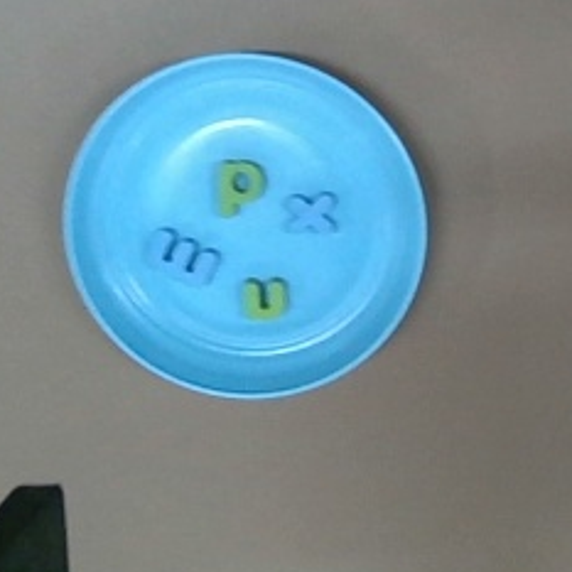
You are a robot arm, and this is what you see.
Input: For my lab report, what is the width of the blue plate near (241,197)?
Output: 20.0cm
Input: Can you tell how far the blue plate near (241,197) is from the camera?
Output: 54.2cm
